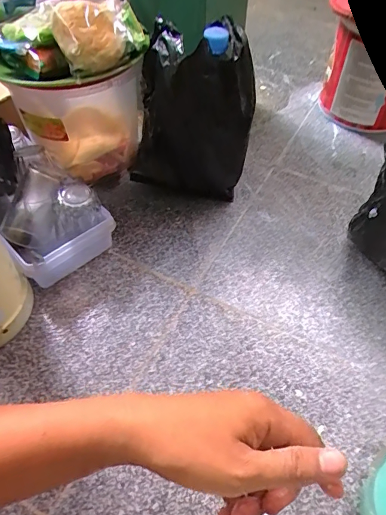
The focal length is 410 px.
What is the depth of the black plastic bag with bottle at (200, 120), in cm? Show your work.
Edge pixels: (223, 16), (202, 196)
Physical size ≈ 26.7 cm
Apparent size = √((223 - 202)² + (196 - 16)²) = 181 px
Depth = focal length · physical size / apparent size = 410 · 26.7 / 181 = 60.5 cm
